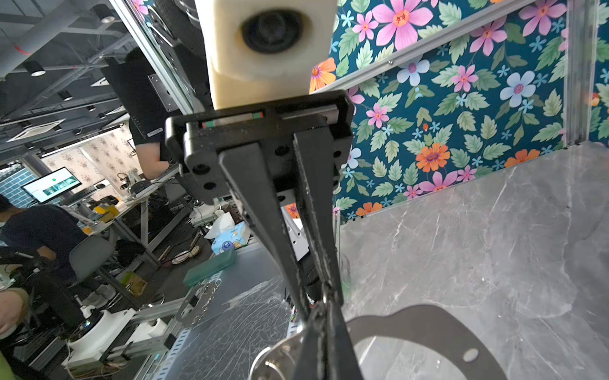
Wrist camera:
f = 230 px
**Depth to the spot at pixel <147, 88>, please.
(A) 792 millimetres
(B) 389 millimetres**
(A)

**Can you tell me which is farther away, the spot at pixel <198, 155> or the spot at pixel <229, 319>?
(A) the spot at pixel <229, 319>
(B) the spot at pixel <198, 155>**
(A)

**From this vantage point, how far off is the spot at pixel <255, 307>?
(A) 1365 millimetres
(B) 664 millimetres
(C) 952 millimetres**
(B)

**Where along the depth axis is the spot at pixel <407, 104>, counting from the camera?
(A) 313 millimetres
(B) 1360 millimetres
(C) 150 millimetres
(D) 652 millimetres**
(D)

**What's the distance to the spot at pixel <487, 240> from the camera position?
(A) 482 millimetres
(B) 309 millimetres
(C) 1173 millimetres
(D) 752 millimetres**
(A)

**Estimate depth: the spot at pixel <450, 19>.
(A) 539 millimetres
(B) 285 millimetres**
(A)

